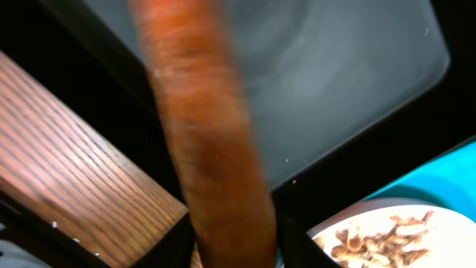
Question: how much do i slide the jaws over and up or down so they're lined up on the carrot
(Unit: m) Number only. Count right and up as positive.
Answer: -0.012, 0.056

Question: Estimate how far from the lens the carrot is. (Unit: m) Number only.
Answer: 0.071

